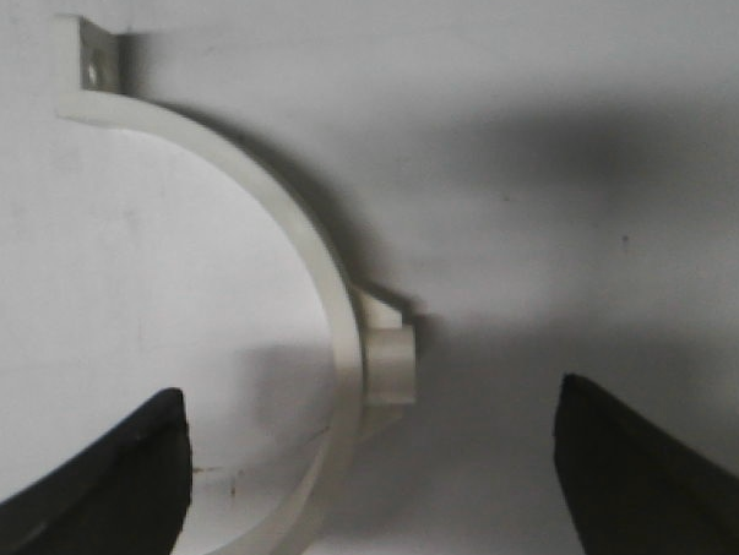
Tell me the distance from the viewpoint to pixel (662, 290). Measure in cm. about 15.1 centimetres
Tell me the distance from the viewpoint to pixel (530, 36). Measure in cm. about 14.4 centimetres
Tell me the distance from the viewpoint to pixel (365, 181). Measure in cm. about 14.6 centimetres
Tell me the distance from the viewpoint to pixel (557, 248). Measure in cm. about 14.9 centimetres
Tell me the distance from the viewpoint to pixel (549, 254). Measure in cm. about 14.9 centimetres
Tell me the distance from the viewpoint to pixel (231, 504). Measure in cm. about 15.5 centimetres
